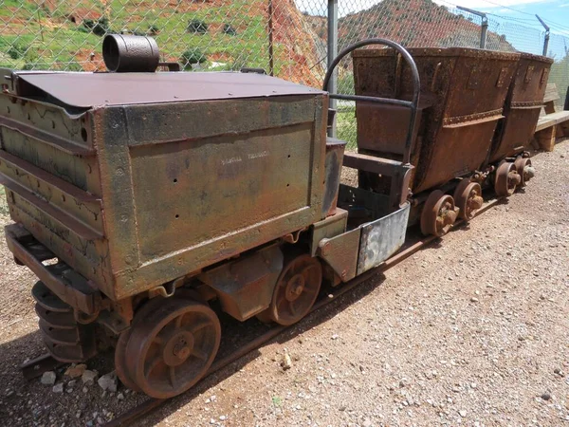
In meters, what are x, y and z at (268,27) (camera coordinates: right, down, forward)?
(-0.21, -2.47, 5.85)

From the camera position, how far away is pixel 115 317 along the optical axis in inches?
97.8

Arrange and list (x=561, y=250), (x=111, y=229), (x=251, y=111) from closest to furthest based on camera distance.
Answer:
(x=111, y=229), (x=251, y=111), (x=561, y=250)

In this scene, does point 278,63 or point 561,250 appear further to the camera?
point 278,63

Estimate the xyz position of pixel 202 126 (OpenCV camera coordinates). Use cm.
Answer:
(-42, -45, 229)

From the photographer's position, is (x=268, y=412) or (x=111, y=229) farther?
(x=268, y=412)

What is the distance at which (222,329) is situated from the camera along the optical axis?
3.47 meters

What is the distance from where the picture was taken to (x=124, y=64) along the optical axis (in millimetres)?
2701

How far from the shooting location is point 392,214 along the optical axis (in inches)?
153

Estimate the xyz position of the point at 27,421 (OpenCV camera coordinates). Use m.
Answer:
(-1.55, 1.26, 2.67)

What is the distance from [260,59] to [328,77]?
288 centimetres

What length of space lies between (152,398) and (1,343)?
4.51ft

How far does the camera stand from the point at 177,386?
2.75 metres

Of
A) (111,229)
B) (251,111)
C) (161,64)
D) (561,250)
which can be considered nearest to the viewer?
(111,229)

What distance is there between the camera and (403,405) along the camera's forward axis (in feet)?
9.29

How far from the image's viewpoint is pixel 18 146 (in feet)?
8.96

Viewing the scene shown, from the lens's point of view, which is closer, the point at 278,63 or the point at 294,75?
the point at 278,63

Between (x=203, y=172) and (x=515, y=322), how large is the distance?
2973mm

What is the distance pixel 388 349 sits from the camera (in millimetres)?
3359

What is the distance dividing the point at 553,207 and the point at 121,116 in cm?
654

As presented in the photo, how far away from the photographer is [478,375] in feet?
10.2

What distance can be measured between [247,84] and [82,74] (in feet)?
3.17

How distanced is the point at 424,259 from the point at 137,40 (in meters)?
3.58
